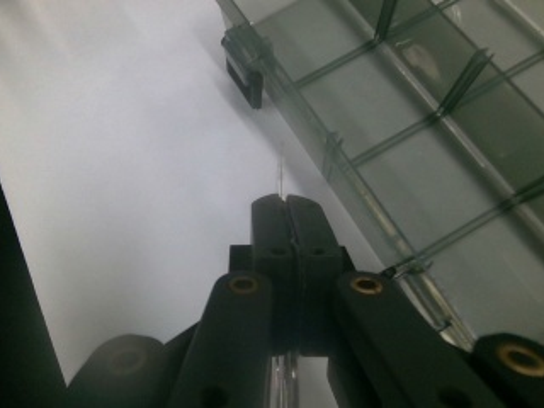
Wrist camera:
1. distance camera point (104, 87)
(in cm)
approximately 19.3 centimetres
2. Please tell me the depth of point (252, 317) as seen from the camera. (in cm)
approximately 6.2 centimetres
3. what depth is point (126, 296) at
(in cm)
approximately 16.1 centimetres
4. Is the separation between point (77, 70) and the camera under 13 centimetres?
no
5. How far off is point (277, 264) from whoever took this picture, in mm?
approximately 78 millimetres
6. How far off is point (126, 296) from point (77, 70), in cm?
approximately 12.8 centimetres
